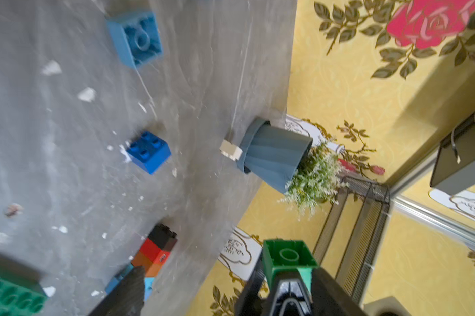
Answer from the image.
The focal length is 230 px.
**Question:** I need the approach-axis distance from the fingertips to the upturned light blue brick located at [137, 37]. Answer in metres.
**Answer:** The upturned light blue brick located at [137, 37] is 0.136 metres ahead.

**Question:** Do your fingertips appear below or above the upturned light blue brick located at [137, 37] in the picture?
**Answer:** In the picture, the fingertips are below the upturned light blue brick located at [137, 37].

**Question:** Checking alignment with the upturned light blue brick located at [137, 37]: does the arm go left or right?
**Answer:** Easy: left.

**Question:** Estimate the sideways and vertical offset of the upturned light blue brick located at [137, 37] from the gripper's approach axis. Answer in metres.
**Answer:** Aligning the claw with the upturned light blue brick located at [137, 37] in the gripper frame takes 0.069 metres left and 0.084 metres up.

